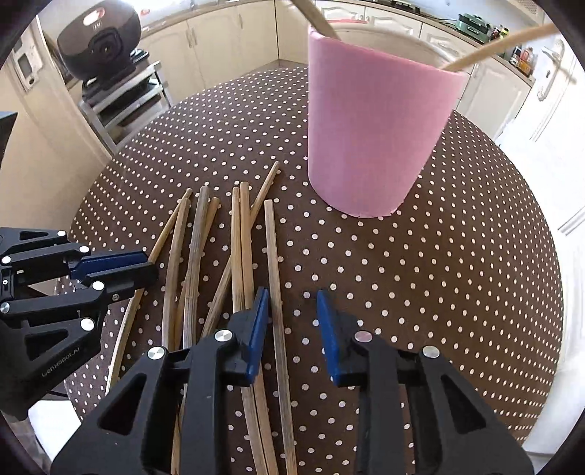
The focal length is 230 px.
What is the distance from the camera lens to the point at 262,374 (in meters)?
0.10

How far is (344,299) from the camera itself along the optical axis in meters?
0.12

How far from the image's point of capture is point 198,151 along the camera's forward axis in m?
0.17

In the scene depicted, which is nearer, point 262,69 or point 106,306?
point 106,306

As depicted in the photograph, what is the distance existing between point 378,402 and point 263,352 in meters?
0.08

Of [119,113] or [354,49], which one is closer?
[354,49]

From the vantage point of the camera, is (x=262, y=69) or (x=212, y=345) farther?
(x=262, y=69)

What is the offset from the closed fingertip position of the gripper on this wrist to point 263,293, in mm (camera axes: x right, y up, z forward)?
(-15, 9, -17)

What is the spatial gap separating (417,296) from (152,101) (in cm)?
88.4

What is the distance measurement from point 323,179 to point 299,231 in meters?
0.04

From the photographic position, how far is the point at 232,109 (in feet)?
0.66

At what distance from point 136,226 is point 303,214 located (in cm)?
12.7

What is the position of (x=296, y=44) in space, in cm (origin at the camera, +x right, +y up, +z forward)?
(4.3, 165.3, 139.3)

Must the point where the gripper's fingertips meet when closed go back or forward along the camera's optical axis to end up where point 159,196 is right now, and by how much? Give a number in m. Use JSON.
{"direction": "forward", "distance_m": 0.026}

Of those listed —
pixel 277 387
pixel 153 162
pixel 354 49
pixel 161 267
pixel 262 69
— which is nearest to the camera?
pixel 354 49

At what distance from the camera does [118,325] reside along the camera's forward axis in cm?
11.3

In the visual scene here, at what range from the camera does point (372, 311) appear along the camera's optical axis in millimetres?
114

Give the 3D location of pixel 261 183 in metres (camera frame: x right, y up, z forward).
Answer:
(-0.021, 0.040, 0.156)

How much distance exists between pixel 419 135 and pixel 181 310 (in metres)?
0.16

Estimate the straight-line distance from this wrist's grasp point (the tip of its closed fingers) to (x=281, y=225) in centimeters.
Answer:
4.7

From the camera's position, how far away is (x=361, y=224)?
5.47 inches

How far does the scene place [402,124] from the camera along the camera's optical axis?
78 millimetres

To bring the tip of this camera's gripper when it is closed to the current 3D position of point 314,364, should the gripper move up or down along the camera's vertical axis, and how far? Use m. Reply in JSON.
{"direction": "down", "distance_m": 0.028}

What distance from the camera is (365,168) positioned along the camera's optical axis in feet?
0.36

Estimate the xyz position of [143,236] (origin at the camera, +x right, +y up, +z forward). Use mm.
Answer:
(-108, 2, 141)

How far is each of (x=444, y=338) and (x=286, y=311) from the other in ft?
0.32

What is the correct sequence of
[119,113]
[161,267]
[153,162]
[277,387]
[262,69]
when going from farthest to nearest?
[262,69] > [119,113] > [153,162] > [161,267] > [277,387]
